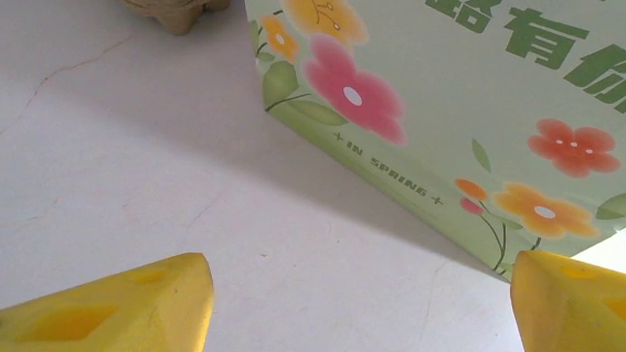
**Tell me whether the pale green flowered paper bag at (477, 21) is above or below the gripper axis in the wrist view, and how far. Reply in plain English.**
Jog 1.5 inches up.

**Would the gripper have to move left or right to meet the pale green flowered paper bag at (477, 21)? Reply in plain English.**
Easy: right.

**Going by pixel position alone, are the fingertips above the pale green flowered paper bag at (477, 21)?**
No.

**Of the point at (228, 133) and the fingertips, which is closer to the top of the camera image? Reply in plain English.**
The point at (228, 133) is closer to the top edge than the fingertips.

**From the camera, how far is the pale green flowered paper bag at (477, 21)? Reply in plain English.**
Roughly 5.4 inches from the viewpoint.

